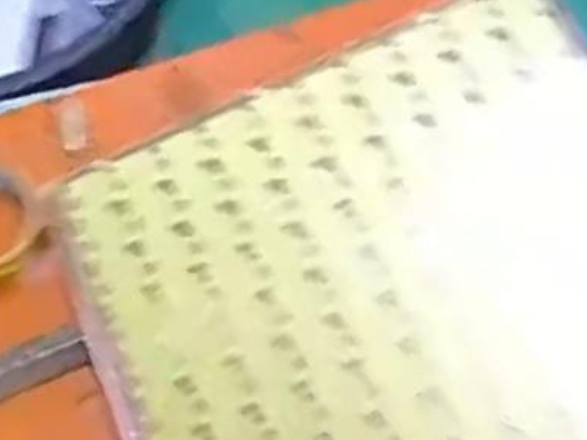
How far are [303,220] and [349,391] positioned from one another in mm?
125

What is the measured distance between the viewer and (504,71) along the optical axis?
683 mm

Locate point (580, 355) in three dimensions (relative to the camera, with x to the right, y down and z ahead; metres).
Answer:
(0.193, 0.091, 0.649)

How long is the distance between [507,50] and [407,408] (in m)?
0.265

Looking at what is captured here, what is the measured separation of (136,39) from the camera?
3.463 ft

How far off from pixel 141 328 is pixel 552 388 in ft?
0.944

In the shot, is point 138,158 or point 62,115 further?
point 62,115

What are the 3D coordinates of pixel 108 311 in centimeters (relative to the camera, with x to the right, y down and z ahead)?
(-13.5, 6.7, 69.0)

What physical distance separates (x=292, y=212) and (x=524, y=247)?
0.539 feet

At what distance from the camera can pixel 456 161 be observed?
0.677m

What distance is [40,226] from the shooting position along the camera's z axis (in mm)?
698

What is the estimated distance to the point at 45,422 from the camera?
717mm

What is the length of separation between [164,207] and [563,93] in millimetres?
298

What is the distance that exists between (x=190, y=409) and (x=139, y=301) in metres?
0.087

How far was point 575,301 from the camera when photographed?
656mm

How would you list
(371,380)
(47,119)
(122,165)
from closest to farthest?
(371,380) → (122,165) → (47,119)

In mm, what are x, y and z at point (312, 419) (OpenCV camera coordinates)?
(13, 136, 650)

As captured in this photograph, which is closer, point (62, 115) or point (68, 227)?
point (68, 227)

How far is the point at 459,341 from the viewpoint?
65.4 cm

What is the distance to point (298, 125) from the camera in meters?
0.702

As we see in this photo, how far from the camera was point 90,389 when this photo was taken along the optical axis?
725mm

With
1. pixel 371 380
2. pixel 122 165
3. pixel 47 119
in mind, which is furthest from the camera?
pixel 47 119
